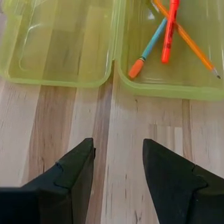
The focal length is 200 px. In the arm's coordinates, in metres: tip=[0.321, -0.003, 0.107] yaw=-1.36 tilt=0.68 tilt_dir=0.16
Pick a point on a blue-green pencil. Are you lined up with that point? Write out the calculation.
Blue-green pencil: at (147, 52)
Going straight down, the gripper lands at: (108, 166)
Offset right in the picture ≈ 0.050 m
Offset up in the picture ≈ 0.141 m
Picture right, in the arm's axes = (cos(yaw), sin(yaw)) = (cos(-1.36), sin(-1.36)) = (0.209, -0.978)
Picture up, in the arm's axes = (-sin(yaw), cos(yaw)) = (0.978, 0.209)
Move = offset right * picture right + offset up * picture up = 0.050 * (0.209, -0.978) + 0.141 * (0.978, 0.209) = (0.148, -0.019) m
Goal = tip + move = (0.321, -0.003) + (0.148, -0.019) = (0.469, -0.022) m
Distance to move = sqrt(0.148^2 + (-0.019)^2) = 0.149 m
Lined up (within 0.02 m)? 0.149 >= 0.02, so no
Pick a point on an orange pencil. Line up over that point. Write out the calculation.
Orange pencil: at (190, 45)
Going straight down, the gripper lands at: (108, 166)
Offset right in the picture ≈ 0.106 m
Offset up in the picture ≈ 0.150 m
Picture right, in the arm's axes = (cos(yaw), sin(yaw)) = (cos(-1.36), sin(-1.36)) = (0.209, -0.978)
Picture up, in the arm's axes = (-sin(yaw), cos(yaw)) = (0.978, 0.209)
Move = offset right * picture right + offset up * picture up = 0.106 * (0.209, -0.978) + 0.150 * (0.978, 0.209) = (0.169, -0.072) m
Goal = tip + move = (0.321, -0.003) + (0.169, -0.072) = (0.490, -0.075) m
Distance to move = sqrt(0.169^2 + (-0.072)^2) = 0.184 m
Lined up before the move (within 0.02 m)? 0.184 >= 0.02, so no
